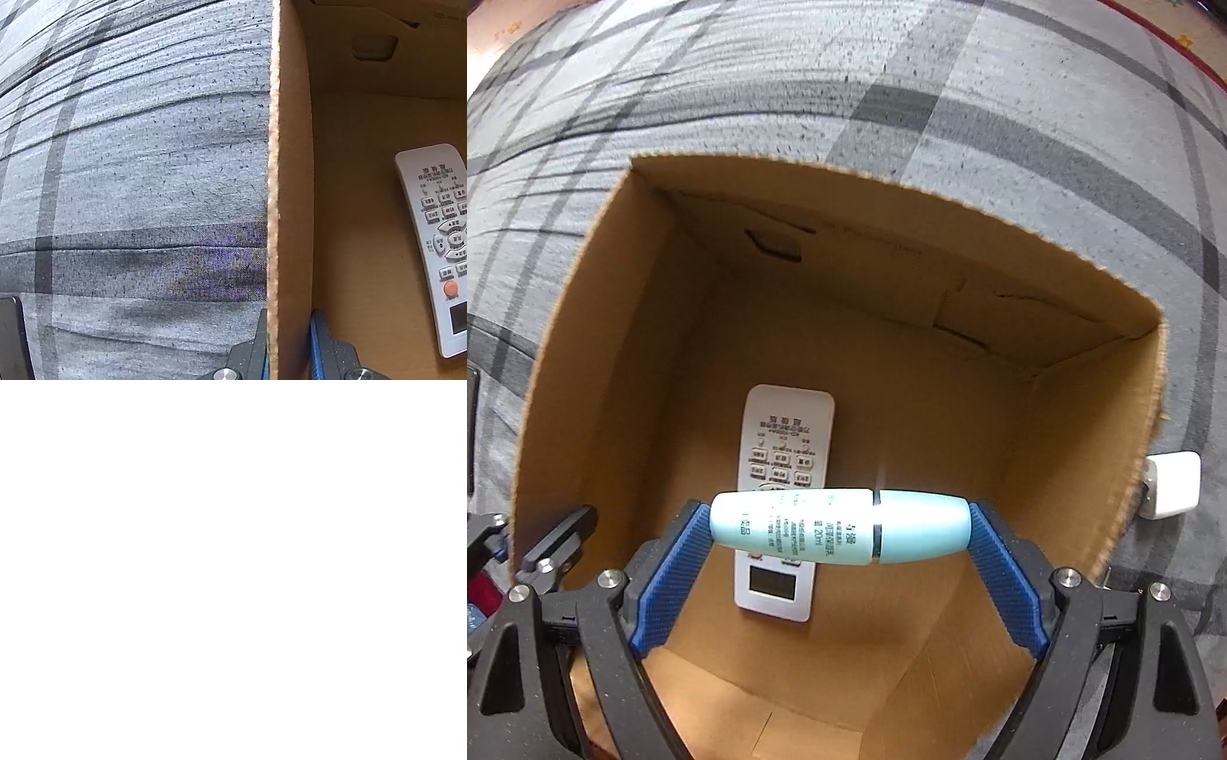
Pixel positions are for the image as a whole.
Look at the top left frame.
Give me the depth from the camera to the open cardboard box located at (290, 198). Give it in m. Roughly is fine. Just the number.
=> 0.10
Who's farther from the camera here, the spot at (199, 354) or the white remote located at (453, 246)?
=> spot at (199, 354)
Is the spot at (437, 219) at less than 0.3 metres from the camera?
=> Yes
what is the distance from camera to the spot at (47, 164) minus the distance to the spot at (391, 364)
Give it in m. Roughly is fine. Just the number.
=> 0.14
